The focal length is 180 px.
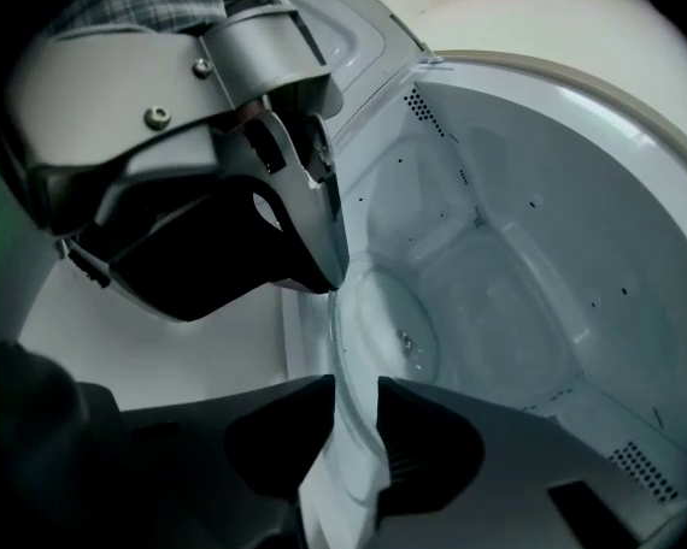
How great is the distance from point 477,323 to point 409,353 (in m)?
0.133

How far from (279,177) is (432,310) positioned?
0.302 meters

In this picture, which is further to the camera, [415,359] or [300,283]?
[415,359]

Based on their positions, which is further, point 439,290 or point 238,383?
point 439,290

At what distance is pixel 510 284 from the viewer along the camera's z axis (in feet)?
0.699

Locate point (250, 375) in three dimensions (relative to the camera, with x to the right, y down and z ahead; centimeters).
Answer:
(-7.8, 8.2, 12.9)

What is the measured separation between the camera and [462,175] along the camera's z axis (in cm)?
19.4

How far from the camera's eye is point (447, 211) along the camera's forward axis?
0.250 m

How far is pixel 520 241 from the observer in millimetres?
189

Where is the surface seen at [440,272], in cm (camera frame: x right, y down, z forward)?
(17.7, -0.5, 30.9)

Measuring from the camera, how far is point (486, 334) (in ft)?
0.727

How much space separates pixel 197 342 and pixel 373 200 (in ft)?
0.774

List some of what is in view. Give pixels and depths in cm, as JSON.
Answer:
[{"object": "turntable plate", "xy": [399, 329], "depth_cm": 22.1}]

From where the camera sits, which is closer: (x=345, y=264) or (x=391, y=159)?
(x=345, y=264)

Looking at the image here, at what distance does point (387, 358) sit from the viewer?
18.5 cm

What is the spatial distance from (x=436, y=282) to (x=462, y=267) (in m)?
0.052

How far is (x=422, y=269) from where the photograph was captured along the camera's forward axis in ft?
1.078

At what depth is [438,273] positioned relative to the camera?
0.311 m
